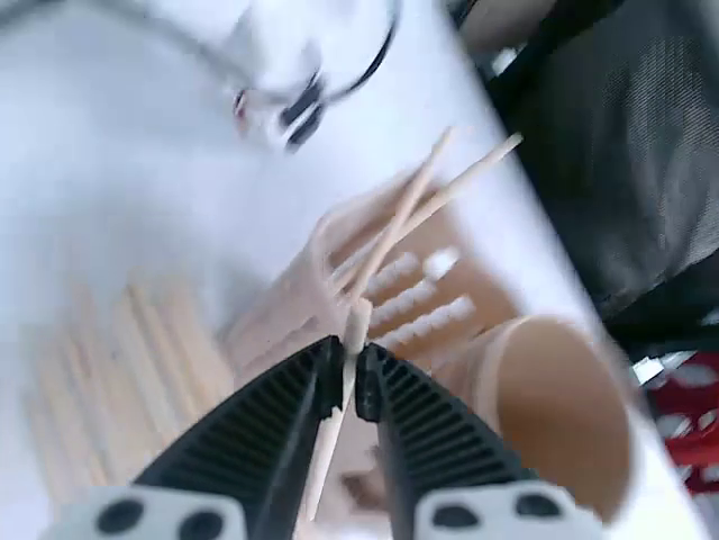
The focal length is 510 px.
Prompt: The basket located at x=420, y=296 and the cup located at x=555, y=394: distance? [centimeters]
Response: 8.1 centimeters

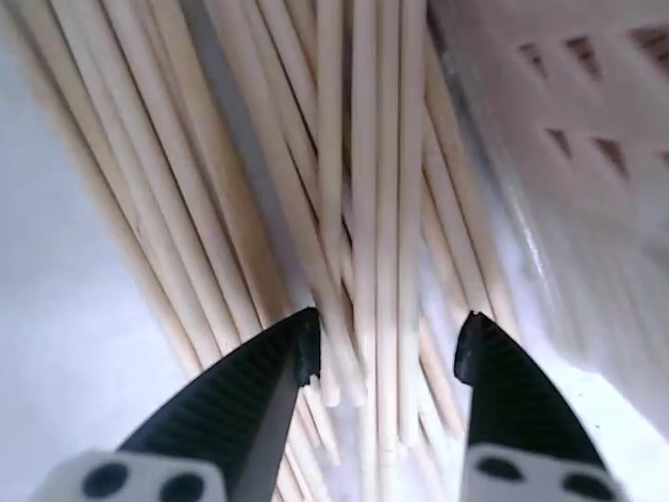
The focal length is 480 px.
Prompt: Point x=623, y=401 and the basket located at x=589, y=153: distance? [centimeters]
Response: 10.6 centimeters

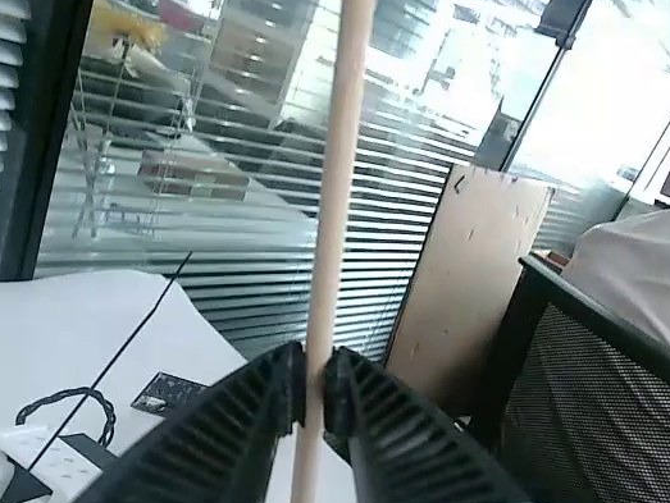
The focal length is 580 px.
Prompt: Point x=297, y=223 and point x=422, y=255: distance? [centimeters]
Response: 28.6 centimeters

